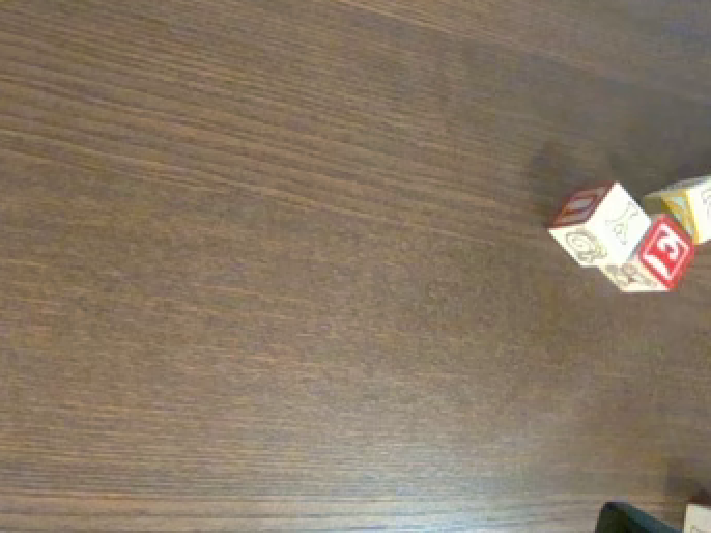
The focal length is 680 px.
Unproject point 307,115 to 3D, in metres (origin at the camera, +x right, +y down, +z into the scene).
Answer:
(-0.024, -0.073, 0.329)

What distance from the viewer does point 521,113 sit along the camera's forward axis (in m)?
0.380

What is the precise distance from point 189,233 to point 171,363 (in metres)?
0.060

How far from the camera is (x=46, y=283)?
0.901 feet

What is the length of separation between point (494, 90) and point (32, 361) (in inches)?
10.59

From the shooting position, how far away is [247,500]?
0.304 m

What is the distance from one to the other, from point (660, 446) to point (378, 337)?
0.622ft

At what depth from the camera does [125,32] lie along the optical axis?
0.972 ft

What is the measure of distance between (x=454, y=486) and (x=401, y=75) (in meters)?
0.211

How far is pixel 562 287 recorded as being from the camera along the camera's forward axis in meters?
0.384

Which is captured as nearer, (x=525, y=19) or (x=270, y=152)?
(x=270, y=152)

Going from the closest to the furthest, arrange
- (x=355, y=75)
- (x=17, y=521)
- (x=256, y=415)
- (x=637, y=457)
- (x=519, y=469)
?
(x=17, y=521), (x=256, y=415), (x=355, y=75), (x=519, y=469), (x=637, y=457)

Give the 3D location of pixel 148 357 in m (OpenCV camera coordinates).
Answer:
(-0.093, 0.041, 0.290)

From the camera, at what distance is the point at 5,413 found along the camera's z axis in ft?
0.865

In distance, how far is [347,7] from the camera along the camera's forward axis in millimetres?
342

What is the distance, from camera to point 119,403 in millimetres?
283

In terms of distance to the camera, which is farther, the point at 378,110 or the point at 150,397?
the point at 378,110

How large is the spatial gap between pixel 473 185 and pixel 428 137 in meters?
0.035

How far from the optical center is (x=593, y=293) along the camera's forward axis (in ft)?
1.287

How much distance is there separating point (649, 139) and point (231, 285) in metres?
0.262

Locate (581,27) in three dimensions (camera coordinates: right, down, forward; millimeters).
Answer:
(123, -132, 400)

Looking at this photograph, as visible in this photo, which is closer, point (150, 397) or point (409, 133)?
point (150, 397)

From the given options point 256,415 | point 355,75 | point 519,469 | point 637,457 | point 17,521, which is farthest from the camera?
point 637,457
